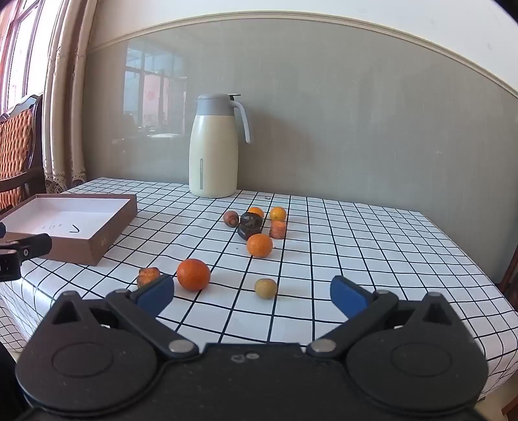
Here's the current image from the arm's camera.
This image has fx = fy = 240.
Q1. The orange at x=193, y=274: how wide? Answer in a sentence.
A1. For the orange at x=193, y=274, the width is 4.0 centimetres.

